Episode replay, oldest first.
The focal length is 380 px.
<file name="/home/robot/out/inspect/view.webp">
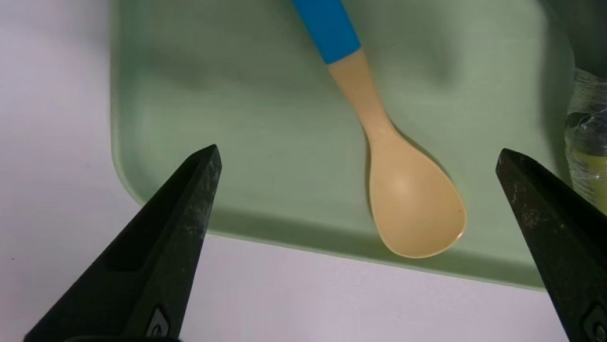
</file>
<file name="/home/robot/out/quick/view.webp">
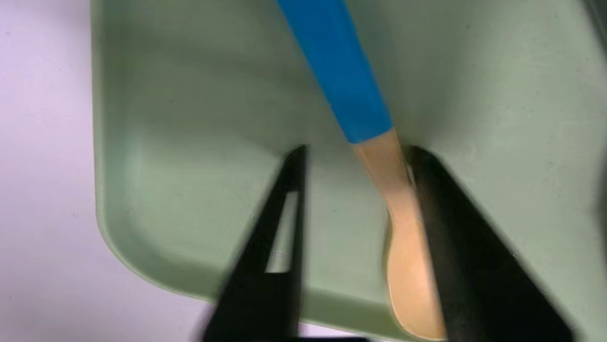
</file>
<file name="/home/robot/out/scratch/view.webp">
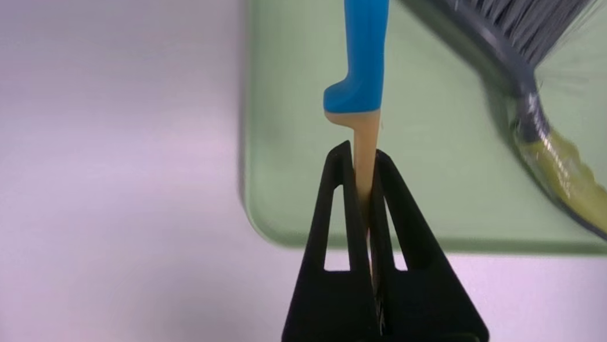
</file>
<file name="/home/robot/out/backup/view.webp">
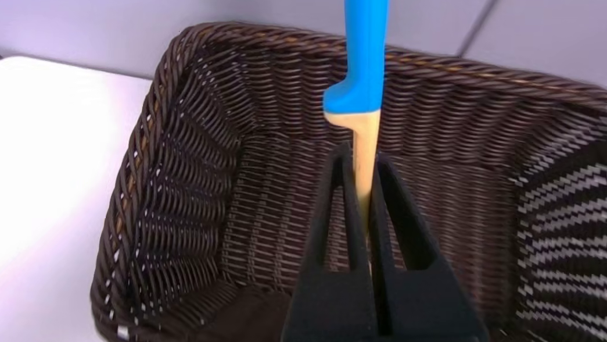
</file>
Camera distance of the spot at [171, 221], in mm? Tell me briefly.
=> The depth is 245 mm.
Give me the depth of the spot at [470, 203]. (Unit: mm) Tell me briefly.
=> 296 mm or so.
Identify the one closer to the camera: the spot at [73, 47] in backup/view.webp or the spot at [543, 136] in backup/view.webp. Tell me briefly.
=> The spot at [543, 136] in backup/view.webp is nearer.
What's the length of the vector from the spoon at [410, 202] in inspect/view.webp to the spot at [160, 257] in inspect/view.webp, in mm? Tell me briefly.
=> 121 mm or so.
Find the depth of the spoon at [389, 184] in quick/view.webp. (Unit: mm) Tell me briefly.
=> The spoon at [389, 184] in quick/view.webp sits about 121 mm away.
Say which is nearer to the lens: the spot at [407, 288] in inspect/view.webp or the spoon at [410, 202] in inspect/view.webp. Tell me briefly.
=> That's the spoon at [410, 202] in inspect/view.webp.
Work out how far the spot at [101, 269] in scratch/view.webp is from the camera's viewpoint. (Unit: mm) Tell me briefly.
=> 276 mm, roughly.
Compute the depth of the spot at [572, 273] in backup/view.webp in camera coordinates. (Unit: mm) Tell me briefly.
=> It's 226 mm away.
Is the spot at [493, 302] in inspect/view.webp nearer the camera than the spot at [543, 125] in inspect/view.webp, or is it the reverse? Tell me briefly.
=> Should be the spot at [543, 125] in inspect/view.webp.
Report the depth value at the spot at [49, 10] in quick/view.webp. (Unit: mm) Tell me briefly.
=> I'd say 109 mm.
